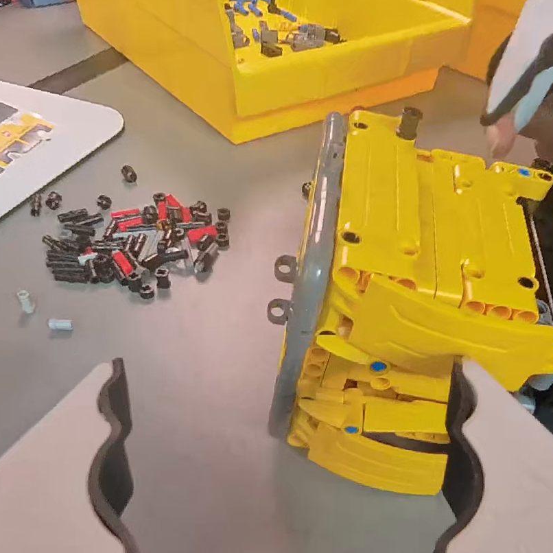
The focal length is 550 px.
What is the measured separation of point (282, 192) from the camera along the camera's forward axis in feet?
1.20

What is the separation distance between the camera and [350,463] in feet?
0.60

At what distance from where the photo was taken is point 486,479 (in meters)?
0.09

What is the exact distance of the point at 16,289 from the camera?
11.31 inches

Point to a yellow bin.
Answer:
(353, 56)

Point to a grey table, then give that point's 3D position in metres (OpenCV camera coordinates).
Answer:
(182, 399), at (-0.040, 0.055, 0.232)
